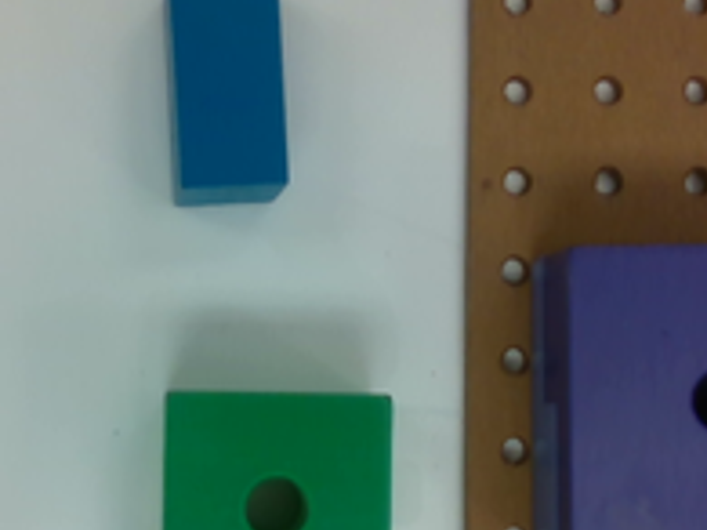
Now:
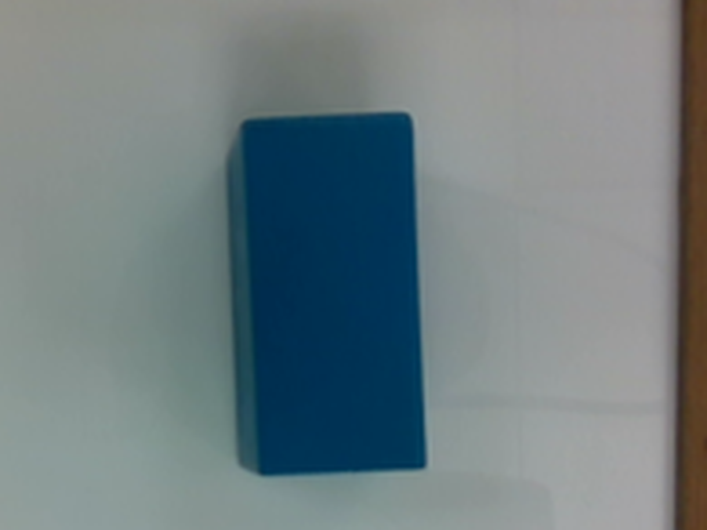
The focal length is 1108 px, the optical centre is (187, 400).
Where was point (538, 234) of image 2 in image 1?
[372, 47]
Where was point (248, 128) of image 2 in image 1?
out of view
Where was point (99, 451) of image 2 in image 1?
[79, 199]
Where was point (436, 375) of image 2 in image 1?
[305, 144]
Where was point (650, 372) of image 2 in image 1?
[448, 139]
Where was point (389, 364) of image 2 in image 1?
[263, 117]
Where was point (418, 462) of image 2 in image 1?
[283, 180]
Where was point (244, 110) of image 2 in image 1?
out of view
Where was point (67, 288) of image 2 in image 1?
[55, 88]
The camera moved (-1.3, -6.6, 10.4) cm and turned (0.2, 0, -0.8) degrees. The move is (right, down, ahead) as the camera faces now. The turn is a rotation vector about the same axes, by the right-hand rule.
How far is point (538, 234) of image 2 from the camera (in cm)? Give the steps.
Match in image 1: (372, 47)
Lens distortion: small
Corrected for the turn = (372, 47) rotated by (-0.2, 0, 0.8) degrees = (377, 54)
Shift in y = 54 - 234 = -180 px
Pixels from centre = 54 - 400 = -346 px
Depth = (focal length * move down - pixels from centre * move ahead) / shift = (1108 * (-6.6) - (-346) * 10.4) / (-180) = (-7312.8 - (-3598.4)) / (-180) = -3714.4 / (-180) = 20.6 cm
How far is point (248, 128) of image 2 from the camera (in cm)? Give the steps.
Match in image 1: out of view, so can't triangulate
Estimated depth ~ 18.6 cm
